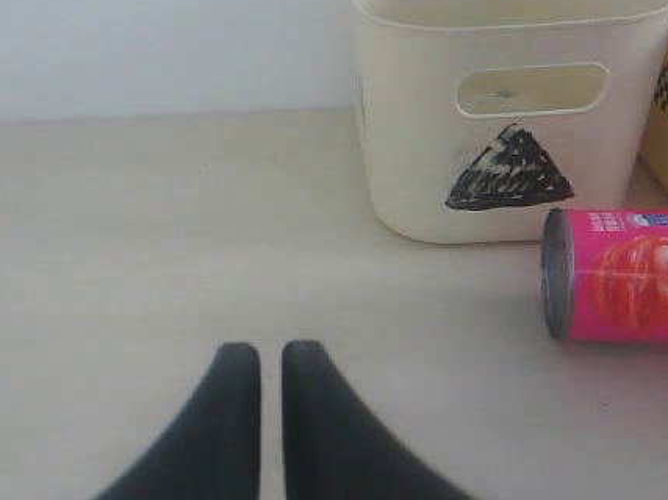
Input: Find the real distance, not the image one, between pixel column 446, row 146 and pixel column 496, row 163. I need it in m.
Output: approx. 0.031 m
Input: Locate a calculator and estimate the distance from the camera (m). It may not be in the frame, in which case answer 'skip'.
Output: skip
